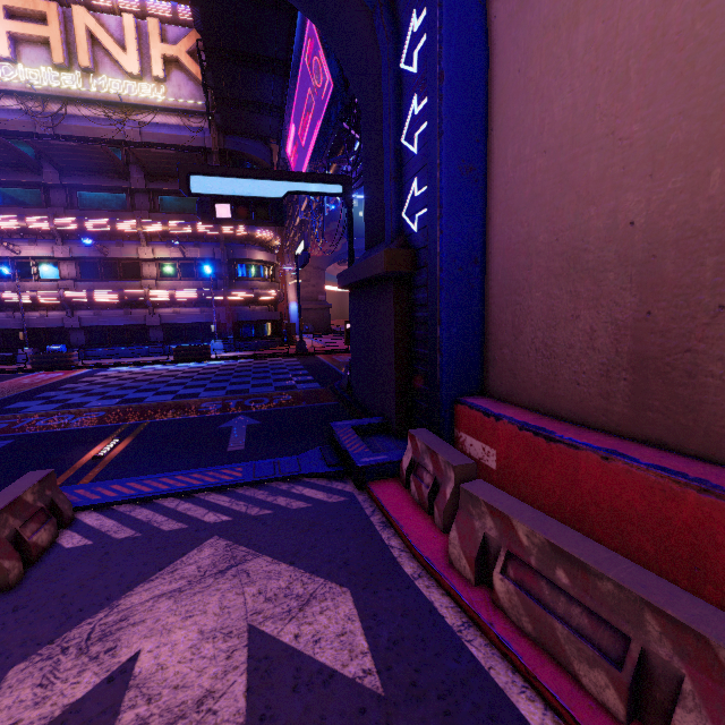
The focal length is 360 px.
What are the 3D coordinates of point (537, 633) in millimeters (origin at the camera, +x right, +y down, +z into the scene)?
(1453, 2253, 3010)

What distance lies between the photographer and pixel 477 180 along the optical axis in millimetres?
5891

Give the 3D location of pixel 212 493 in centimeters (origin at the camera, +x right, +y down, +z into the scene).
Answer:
(-252, 219, 607)

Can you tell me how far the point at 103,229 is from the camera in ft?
79.7

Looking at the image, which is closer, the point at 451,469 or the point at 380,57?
the point at 451,469

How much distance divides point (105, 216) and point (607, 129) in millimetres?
29958

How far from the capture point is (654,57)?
3.60 meters

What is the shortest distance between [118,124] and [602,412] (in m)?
32.4

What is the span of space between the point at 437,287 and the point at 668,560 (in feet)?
14.2

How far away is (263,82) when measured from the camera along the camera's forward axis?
20328mm

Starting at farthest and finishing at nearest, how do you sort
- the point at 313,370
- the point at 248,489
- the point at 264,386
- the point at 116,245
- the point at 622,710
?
1. the point at 116,245
2. the point at 313,370
3. the point at 264,386
4. the point at 248,489
5. the point at 622,710

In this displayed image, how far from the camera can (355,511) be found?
17.7ft

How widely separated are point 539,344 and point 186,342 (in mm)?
27523

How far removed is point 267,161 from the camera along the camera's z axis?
29062 millimetres

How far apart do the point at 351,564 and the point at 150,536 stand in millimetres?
2841

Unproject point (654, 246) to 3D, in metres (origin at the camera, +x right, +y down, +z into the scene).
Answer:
(3.01, -1.20, 3.74)

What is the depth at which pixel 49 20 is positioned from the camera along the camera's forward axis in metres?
21.4

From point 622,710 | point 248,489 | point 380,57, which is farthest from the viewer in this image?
point 380,57

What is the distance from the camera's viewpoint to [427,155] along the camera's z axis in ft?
19.6

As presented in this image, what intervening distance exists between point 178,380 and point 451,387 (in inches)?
589

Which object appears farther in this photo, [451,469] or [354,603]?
[451,469]

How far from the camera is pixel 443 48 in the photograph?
18.0ft
